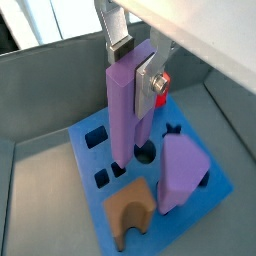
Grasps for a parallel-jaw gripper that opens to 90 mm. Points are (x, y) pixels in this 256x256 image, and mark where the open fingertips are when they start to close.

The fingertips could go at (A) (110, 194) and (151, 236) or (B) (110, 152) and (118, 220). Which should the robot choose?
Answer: A

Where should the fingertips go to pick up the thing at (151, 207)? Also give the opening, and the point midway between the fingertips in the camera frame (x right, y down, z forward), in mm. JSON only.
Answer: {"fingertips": [[120, 188], [136, 232]], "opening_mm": 42, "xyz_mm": [3, 72, 184]}

